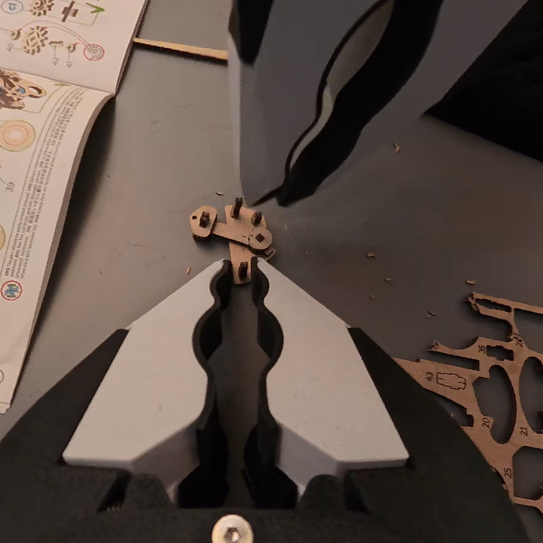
Looking from the camera, how much further away is the thin stick located at (178, 48) than the surface at (307, 46) in centimetres?
10.5
Estimate the distance between the camera and the surface at (291, 433). Use centimetres.
6.7
Distance of the surface at (48, 387) from the lens in centimetres?
12.4
Can you tell how far the surface at (112, 39) is from the camera in centimetres?
18.1
Depth of the surface at (275, 236) from the viewer in centimetres?
16.5
Tell me how far into the scene the surface at (207, 157) sits, measured from the camera. Use centimetres.
17.2
Need depth of the surface at (114, 18) from the camera. Use centimetres.
18.6
